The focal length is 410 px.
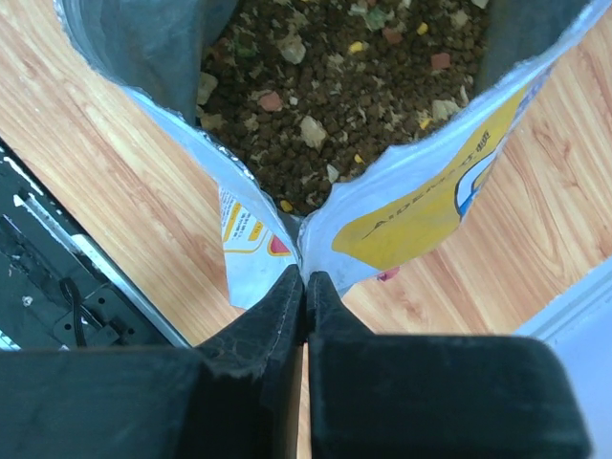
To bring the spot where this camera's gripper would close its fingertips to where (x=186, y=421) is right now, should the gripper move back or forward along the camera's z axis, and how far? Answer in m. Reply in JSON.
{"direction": "back", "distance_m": 0.112}

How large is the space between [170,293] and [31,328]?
0.131 meters

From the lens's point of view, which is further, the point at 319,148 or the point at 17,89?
the point at 17,89

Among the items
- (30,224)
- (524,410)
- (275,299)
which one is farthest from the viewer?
(30,224)

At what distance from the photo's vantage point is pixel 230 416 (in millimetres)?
51

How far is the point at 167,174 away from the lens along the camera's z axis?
1.278 ft

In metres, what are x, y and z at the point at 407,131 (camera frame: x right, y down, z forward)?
(0.074, -0.071, 0.294)

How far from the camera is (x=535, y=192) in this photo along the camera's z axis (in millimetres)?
434

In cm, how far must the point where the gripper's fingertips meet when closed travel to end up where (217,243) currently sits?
26.9

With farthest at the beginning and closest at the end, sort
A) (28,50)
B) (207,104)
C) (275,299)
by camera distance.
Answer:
(28,50) → (207,104) → (275,299)

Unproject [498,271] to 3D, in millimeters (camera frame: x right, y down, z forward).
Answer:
(214, 46, 445)

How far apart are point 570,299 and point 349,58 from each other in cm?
40.5

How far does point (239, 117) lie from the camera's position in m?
0.287

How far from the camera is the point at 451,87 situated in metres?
0.293

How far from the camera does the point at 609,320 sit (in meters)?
0.504

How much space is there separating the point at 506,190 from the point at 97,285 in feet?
1.400

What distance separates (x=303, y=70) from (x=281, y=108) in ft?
0.101

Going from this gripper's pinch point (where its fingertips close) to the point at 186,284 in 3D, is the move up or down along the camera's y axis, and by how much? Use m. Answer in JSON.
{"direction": "down", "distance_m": 0.037}

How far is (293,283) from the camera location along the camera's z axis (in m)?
0.126

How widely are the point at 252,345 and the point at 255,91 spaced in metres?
0.238

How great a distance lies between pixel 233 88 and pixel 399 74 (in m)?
0.118

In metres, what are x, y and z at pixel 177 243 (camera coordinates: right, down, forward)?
(-0.123, 0.013, 0.401)

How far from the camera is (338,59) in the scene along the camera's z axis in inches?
11.30

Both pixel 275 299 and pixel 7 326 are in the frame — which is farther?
pixel 7 326

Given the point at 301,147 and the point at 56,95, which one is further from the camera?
the point at 56,95

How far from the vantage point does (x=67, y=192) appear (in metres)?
0.382

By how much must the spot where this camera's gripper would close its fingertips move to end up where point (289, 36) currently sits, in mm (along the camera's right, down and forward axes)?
(-12, -150, 132)
